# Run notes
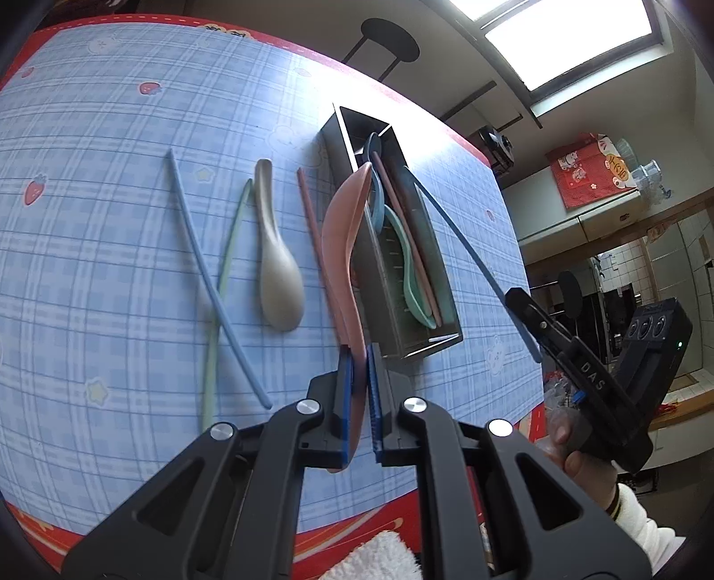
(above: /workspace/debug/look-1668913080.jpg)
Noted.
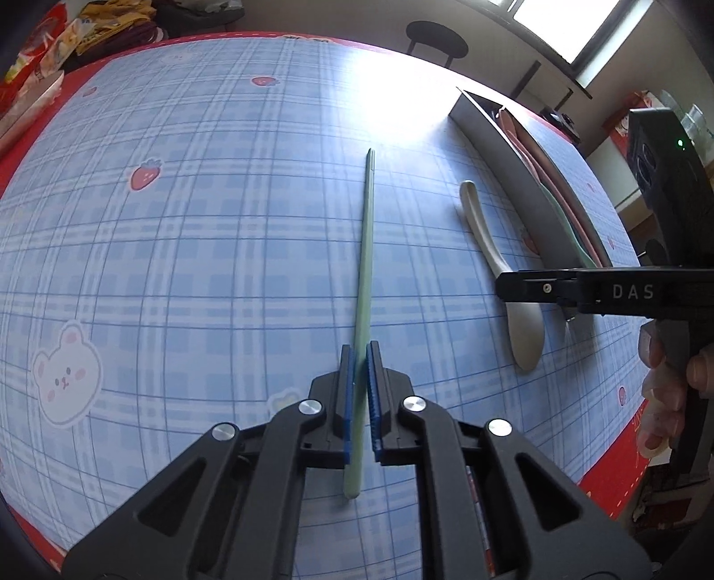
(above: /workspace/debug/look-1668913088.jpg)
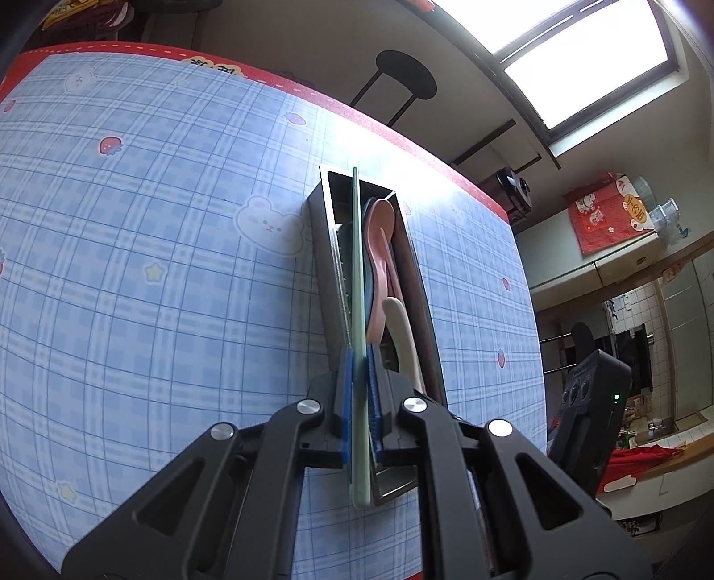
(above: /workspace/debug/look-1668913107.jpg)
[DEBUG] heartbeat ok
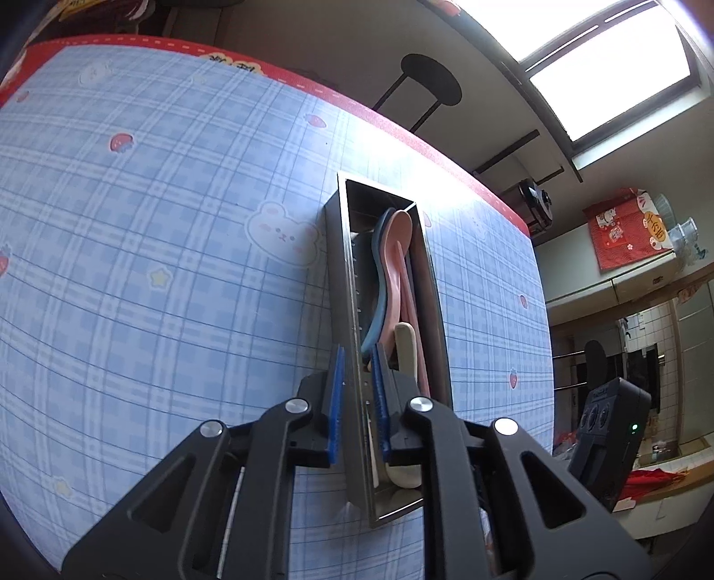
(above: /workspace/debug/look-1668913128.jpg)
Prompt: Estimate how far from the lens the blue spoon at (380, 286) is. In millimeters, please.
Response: 240

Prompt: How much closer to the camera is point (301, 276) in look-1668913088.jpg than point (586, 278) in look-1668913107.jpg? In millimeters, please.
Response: 1182

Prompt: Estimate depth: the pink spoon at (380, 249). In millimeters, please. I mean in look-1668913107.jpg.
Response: 264

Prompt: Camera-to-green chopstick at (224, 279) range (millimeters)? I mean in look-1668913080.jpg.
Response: 188

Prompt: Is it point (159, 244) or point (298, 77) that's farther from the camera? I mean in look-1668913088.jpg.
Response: point (298, 77)

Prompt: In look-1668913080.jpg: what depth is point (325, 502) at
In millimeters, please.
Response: 178

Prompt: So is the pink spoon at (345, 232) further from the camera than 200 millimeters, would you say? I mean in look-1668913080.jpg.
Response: Nope

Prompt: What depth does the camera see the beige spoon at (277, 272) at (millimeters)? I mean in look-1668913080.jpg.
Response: 201

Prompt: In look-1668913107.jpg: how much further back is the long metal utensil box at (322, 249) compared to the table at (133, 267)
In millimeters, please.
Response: 81

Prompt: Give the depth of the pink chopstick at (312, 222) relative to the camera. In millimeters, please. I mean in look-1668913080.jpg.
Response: 248

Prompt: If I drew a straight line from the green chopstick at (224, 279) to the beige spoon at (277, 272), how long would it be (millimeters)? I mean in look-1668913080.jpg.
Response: 41

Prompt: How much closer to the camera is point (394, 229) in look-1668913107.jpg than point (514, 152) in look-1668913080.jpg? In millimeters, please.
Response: 1250

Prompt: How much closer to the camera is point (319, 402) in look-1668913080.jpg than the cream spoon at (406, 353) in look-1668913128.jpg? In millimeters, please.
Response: 134

